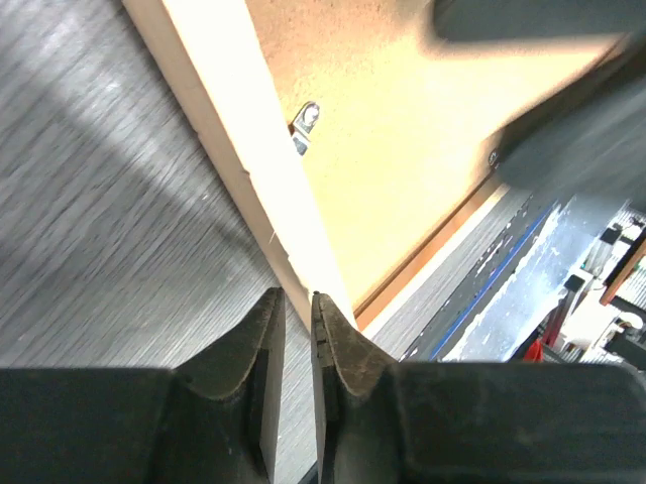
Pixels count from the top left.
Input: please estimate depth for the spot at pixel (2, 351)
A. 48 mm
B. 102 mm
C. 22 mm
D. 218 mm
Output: B. 102 mm
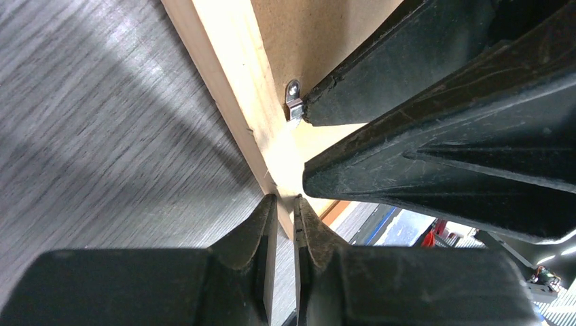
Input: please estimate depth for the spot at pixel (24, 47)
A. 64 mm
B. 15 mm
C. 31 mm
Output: A. 64 mm
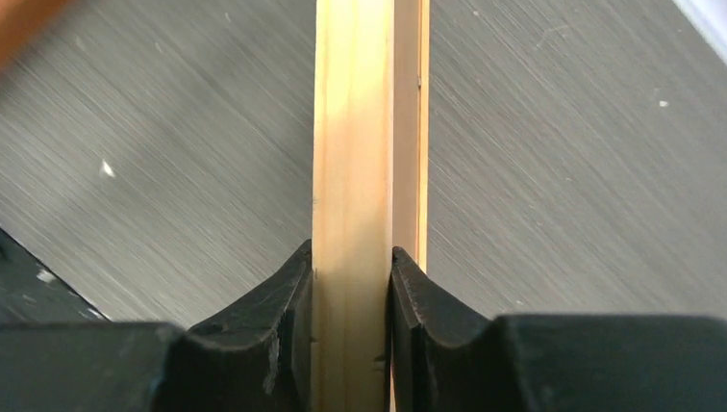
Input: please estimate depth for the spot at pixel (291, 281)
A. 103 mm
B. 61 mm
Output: A. 103 mm
